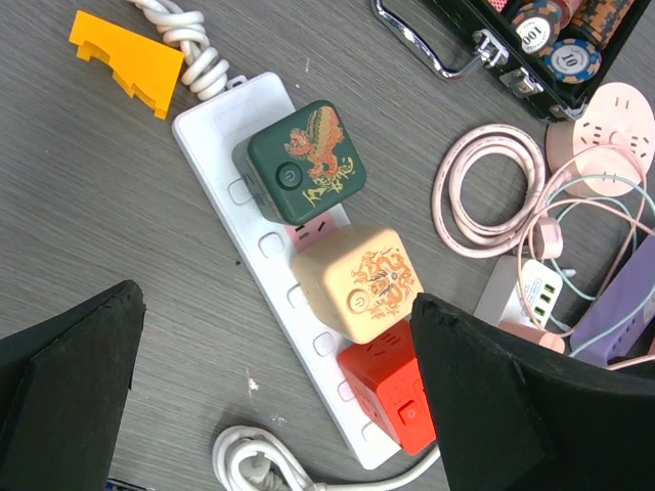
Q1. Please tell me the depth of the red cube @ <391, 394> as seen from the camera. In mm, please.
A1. about 277 millimetres

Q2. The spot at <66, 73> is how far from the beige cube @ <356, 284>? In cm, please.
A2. about 22.8 centimetres

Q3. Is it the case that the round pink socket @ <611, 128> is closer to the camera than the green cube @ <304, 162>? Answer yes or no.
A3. no

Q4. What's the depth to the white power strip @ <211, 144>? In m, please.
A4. about 0.278 metres

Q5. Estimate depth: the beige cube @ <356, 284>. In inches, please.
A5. about 10.3 inches

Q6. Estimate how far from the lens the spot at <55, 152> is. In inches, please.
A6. about 10.6 inches

